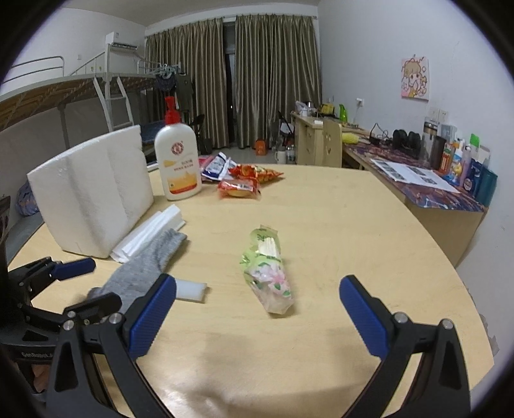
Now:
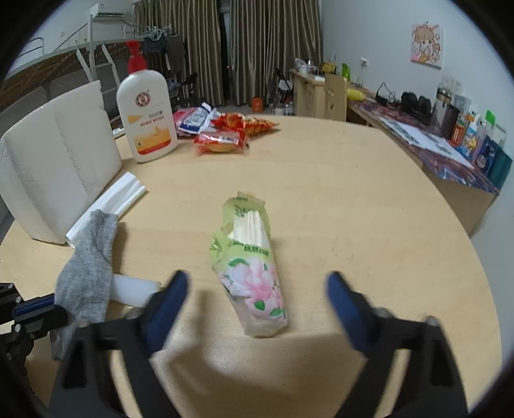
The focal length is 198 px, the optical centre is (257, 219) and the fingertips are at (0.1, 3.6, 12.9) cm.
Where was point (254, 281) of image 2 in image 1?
[274, 273]
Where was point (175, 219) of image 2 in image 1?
[209, 244]
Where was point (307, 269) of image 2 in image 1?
[306, 276]
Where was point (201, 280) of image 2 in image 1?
[233, 284]
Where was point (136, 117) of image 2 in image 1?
[170, 162]
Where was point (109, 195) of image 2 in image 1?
[163, 221]
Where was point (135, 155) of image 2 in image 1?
[167, 194]
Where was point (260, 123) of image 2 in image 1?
[268, 173]
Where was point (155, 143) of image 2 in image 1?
[184, 185]
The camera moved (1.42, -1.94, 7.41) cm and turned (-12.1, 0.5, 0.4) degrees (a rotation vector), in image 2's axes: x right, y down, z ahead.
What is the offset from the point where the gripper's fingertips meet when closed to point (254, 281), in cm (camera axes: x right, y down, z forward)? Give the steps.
In image 1: (274, 273)
Lens distortion: small
Without the rotation = (274, 273) rotated by (12.1, -0.5, -0.4) degrees = (272, 230)
Shift in y = 230 − 281 = -51 px
Pixels from centre = 230 − 219 = 11 px
Depth = (focal length × move down − pixels from centre × move ahead) / shift = (198 × (-1.94) − 11 × 7.41) / (-51) = (-384.12 − 81.51) / (-51) = -465.63 / (-51) = 9.1 cm
Right of the camera = (x − centre x) × depth / focal length = (254 − 257) × 9.1 / 198 = -0.1 cm
Down from the camera = (y − centre y) × depth / focal length = (281 − 219) × 9.1 / 198 = 2.8 cm
Offset = (right, down, depth) − fingertips = (-0.1, 2.8, 9.1) − (0.1, 3.6, 12.9) = (-0.2, -0.8, -3.8) cm
Between the fingers? maybe
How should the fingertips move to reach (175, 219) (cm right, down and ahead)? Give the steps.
In image 1: (209, 244)
Lens distortion: too large to triangulate
Estimated depth ≈ 17.9 cm
Right of the camera ≈ -7.9 cm
Down from the camera ≈ 0.0 cm
Offset = (right, down, depth) − fingertips = (-7.9, 0.0, 17.9) − (0.1, 3.6, 12.9) = (-8.0, -3.6, 5.0) cm
Between the fingers? no
